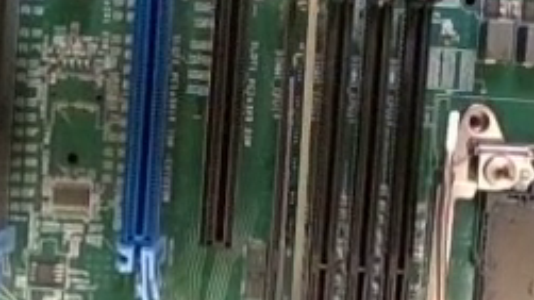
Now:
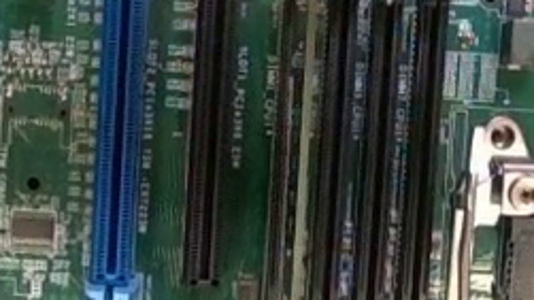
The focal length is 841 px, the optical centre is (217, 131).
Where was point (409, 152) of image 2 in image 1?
[398, 134]
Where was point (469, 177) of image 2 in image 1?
[448, 157]
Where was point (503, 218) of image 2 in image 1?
[479, 192]
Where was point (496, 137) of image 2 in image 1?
[474, 122]
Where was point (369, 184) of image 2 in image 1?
[362, 161]
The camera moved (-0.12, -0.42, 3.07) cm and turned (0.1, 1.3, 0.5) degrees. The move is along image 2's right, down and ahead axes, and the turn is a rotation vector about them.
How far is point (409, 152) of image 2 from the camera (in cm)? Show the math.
Match in image 1: (398, 134)
Lens distortion: small
Without the rotation = (398, 134) rotated by (-0.1, -1.3, -0.5) degrees = (378, 134)
Shift in x = 378 - 409 = -31 px
Pixels from centre = 378 - 217 = 161 px
Depth = (focal length · move right - pixels from centre · move ahead) / shift = (841 · (-0.12) - 161 · 3.07) / (-31) = (-100.92 - 494.27) / (-31) = -595.19 / (-31) = 19.2 cm
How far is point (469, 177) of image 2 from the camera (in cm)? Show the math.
Match in image 1: (448, 157)
Lens distortion: small
Without the rotation = (448, 157) rotated by (-0.1, -1.3, -0.5) degrees = (428, 156)
Shift in x = 428 - 469 = -41 px
Pixels from centre = 428 - 217 = 211 px
Depth = (focal length · move right - pixels from centre · move ahead) / shift = (841 · (-0.12) - 211 · 3.07) / (-41) = (-100.92 - 647.77) / (-41) = -748.69 / (-41) = 18.3 cm
